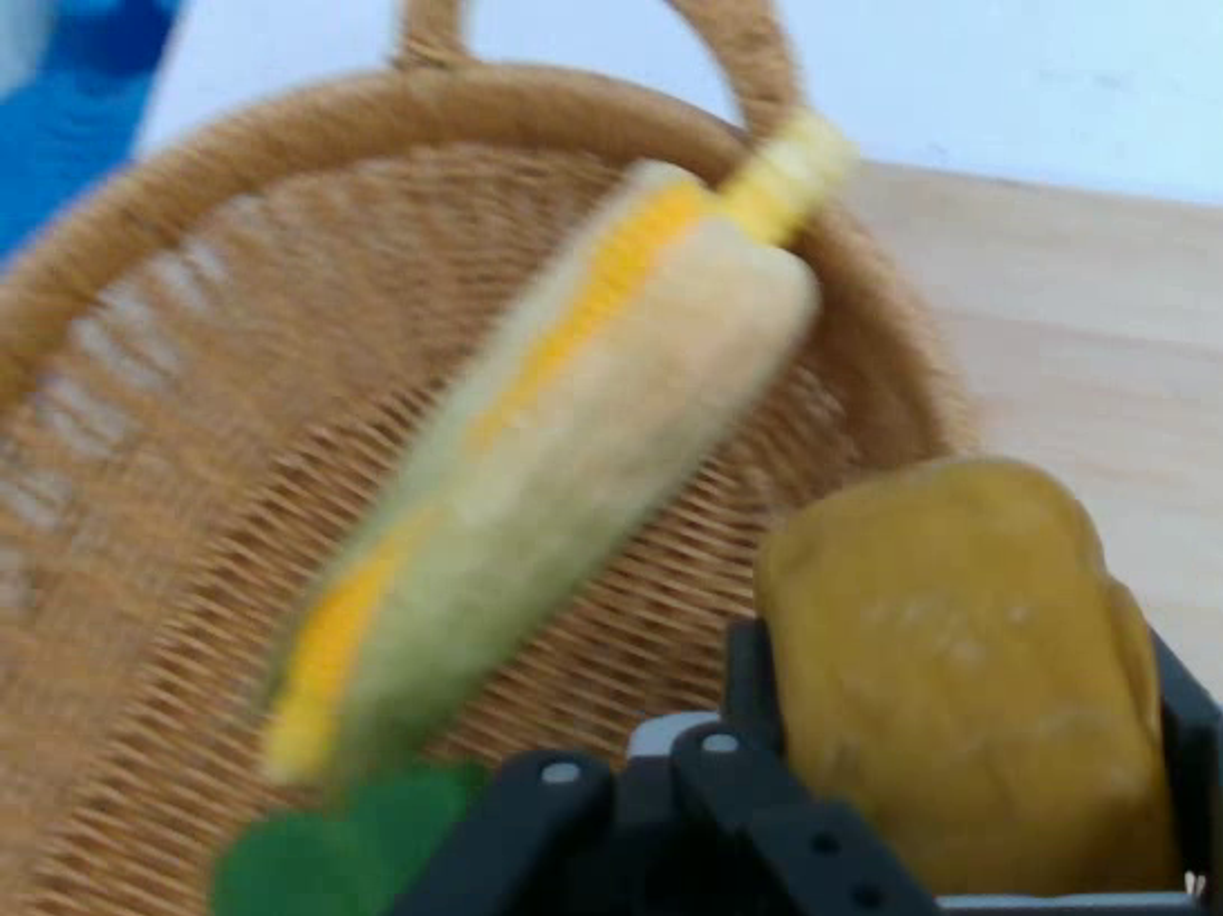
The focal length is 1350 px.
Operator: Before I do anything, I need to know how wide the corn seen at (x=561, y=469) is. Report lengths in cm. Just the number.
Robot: 5
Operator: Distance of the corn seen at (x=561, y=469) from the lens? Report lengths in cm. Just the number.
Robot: 30
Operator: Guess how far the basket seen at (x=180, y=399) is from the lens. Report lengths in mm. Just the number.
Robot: 373
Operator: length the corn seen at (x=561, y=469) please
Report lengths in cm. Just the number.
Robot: 20
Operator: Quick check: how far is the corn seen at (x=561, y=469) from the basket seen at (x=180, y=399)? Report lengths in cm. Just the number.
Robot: 14
